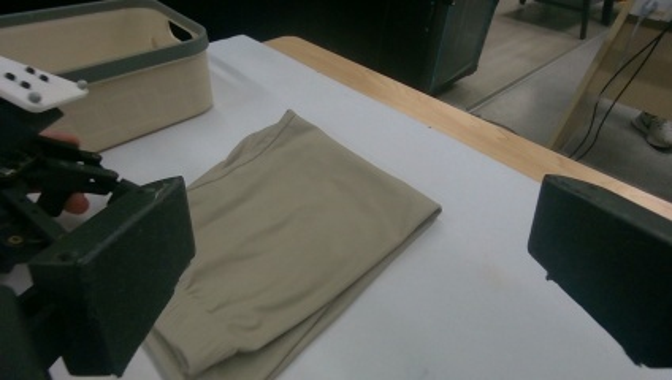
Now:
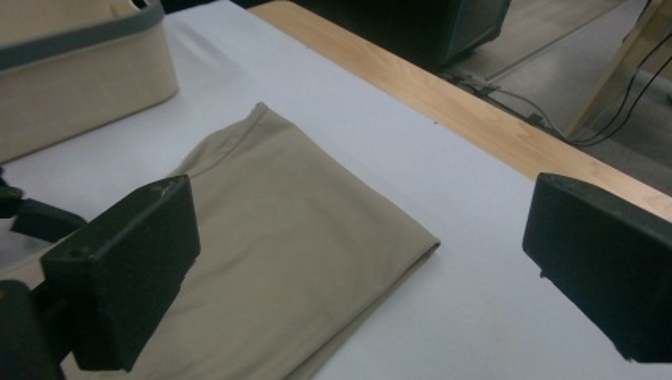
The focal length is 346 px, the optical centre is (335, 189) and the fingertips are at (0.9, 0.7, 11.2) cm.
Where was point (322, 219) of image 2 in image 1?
[346, 194]
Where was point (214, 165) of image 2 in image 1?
[255, 157]
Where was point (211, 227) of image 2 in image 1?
[257, 202]
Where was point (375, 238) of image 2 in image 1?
[390, 205]
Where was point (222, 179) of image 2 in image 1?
[263, 168]
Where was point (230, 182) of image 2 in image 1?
[269, 170]
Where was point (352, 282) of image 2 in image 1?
[375, 236]
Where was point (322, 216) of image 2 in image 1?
[346, 192]
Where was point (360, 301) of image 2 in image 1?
[382, 249]
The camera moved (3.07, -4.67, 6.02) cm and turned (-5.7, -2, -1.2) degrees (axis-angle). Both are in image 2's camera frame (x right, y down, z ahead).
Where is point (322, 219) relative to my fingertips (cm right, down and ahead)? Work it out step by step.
In image 1: (346, 194)
Lens distortion: small
With the camera's turn undone = (346, 194) rotated by (5.7, 2, 1.2) degrees = (358, 160)
Parallax in y = 160 - 219 = -59 px
Pixels from centre = 160 - 189 = -29 px
Depth = (focal length · move down - pixels from centre · move ahead) / parallax = (346 · (-4.67) - (-29) · 6.02) / (-59) = (-1615.82 - (-174.58)) / (-59) = -1441.24 / (-59) = 24.4 cm
Right of the camera = (x - centre x) · depth / focal length = (322 - 335) · 24.4 / 346 = -0.9 cm
Down from the camera = (y - centre y) · depth / focal length = (219 - 189) · 24.4 / 346 = 2.1 cm
From the fingertips = (right, down, depth) - fingertips = (-0.9, 2.1, 24.4) - (0.9, 0.7, 11.2) = (-1.8, 1.4, 13.2) cm
Would closing now pinch that exact spot? no
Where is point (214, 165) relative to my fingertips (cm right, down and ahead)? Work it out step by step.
In image 1: (255, 157)
Lens distortion: small
With the camera's turn undone = (255, 157) rotated by (5.7, 2, 1.2) degrees = (268, 121)
Parallax in x = 268 - 214 = 54 px
Pixels from centre = 268 - 335 = -67 px
Depth = (focal length · move right - pixels from centre · move ahead) / parallax = (346 · 3.07 - (-67) · 6.02) / 54 = (1062.22 - (-403.34)) / 54 = 1465.56 / 54 = 27.1 cm
Right of the camera = (x - centre x) · depth / focal length = (214 - 335) · 27.1 / 346 = -9.5 cm
Down from the camera = (y - centre y) · depth / focal length = (165 - 189) · 27.1 / 346 = -1.9 cm
From the fingertips = (right, down, depth) - fingertips = (-9.5, -1.9, 27.1) - (0.9, 0.7, 11.2) = (-10.4, -2.6, 15.9) cm
Would closing now pinch that exact spot? no
